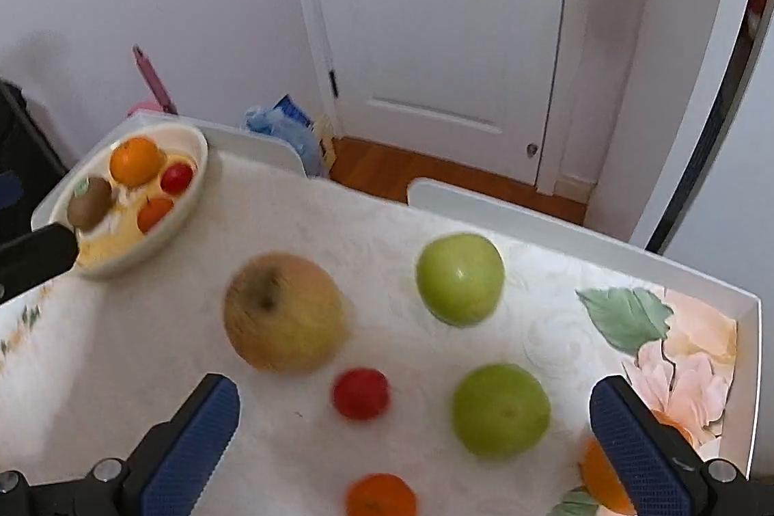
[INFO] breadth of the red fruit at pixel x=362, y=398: 32 millimeters.
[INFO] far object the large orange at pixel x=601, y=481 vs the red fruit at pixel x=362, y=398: The red fruit.
